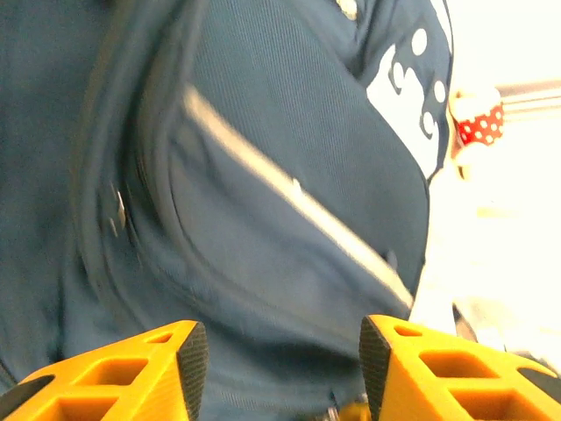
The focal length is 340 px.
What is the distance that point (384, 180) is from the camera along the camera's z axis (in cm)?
24.1

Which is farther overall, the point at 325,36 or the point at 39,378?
the point at 325,36

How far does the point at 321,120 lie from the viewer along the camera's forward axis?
19.8 centimetres

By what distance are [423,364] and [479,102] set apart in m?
0.61

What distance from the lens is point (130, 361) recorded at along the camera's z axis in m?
0.07

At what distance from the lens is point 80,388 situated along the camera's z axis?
0.06 m

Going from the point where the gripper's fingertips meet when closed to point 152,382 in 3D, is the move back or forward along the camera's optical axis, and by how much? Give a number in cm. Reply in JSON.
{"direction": "back", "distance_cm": 3.2}

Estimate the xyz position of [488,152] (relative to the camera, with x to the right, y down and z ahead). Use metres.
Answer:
(0.359, -0.099, 0.580)

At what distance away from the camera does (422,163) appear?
0.941 ft

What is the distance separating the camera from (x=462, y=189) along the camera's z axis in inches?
25.57

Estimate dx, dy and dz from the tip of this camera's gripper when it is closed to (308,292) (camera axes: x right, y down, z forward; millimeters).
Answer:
(15, 10, 95)

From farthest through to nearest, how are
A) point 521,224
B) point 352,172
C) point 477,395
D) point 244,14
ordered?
point 521,224, point 352,172, point 244,14, point 477,395

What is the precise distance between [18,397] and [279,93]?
15.7 cm

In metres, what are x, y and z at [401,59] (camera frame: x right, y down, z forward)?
(0.096, -0.117, 0.264)

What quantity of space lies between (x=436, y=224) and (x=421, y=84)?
1.107 feet

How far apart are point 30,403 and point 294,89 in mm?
168

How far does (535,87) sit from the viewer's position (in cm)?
77.1

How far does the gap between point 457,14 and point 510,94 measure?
0.35 m

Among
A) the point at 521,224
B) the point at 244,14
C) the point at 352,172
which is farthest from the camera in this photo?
the point at 521,224

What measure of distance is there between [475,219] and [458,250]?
114mm

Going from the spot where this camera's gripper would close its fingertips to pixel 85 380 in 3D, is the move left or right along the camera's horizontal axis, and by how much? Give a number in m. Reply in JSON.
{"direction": "left", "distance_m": 0.038}

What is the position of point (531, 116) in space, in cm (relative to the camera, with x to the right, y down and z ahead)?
(57.3, -21.3, 76.7)

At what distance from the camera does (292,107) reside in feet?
0.60

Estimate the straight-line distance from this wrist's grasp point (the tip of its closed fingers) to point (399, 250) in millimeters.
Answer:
187

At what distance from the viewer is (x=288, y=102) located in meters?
0.18

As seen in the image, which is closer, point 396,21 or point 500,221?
point 396,21

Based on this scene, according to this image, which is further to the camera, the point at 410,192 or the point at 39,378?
the point at 410,192
